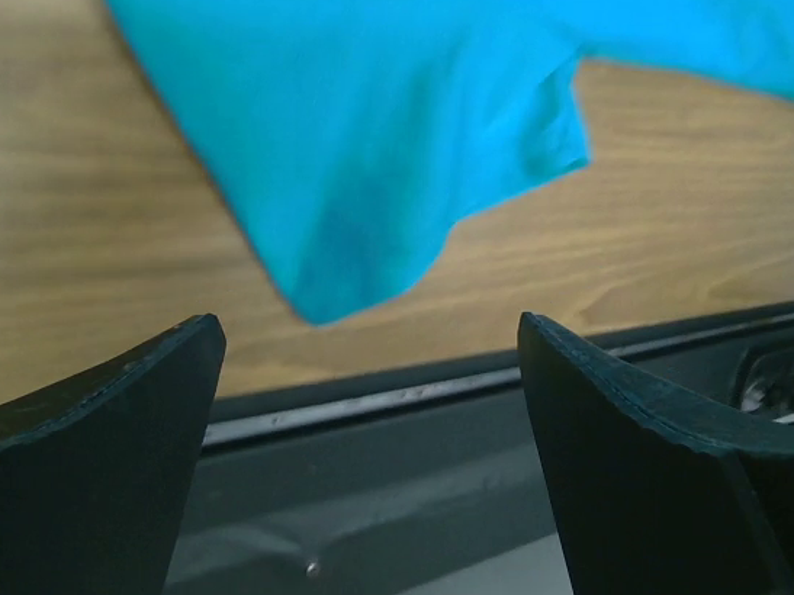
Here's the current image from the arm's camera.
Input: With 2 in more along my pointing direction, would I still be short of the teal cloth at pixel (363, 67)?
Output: yes
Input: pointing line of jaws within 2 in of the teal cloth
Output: yes
